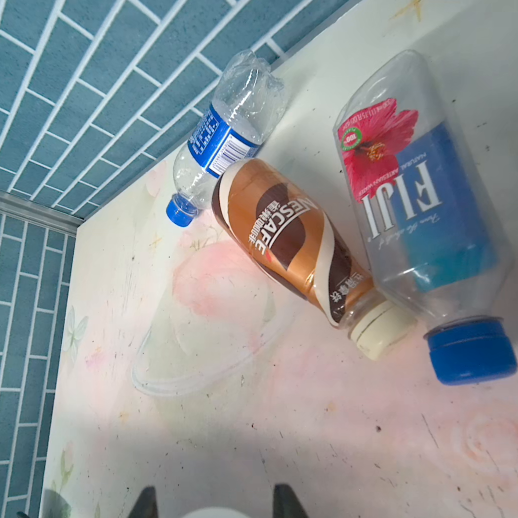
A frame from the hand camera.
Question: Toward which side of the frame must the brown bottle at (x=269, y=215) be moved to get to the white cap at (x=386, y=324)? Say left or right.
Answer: Right

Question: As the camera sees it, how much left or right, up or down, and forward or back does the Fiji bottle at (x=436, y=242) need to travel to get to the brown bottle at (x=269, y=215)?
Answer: Left: 2.5 inches, then up: 1.2 inches, then forward: 2.9 inches

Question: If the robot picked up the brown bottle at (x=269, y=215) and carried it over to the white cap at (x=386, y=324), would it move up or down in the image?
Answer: Down

